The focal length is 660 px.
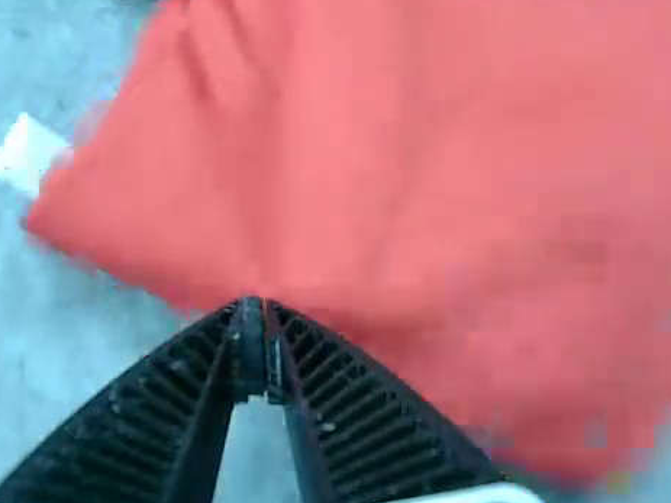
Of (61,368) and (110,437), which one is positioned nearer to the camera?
(110,437)

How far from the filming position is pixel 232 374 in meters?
0.119

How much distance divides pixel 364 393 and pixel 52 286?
8.6 cm

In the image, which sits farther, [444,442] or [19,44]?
[19,44]

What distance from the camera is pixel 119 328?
15.1 centimetres

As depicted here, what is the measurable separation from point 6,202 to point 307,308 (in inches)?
3.10

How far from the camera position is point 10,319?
149mm

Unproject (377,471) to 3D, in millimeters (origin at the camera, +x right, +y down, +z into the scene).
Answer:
(5, 29, 90)

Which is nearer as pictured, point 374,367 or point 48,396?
point 374,367

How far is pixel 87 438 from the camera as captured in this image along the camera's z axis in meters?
0.091

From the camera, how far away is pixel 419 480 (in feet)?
0.284

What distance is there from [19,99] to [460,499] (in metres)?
0.140

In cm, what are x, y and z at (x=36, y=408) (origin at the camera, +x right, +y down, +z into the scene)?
(-6.7, 3.5, 14.6)

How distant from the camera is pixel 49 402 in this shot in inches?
5.78

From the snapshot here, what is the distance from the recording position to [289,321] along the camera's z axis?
0.401 feet

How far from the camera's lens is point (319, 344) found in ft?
0.377

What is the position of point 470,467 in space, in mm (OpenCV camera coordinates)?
(17, 28, 89)

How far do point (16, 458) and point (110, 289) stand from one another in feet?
0.136

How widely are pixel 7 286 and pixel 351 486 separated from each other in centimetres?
10.4

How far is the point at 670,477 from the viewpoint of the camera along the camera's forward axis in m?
0.157
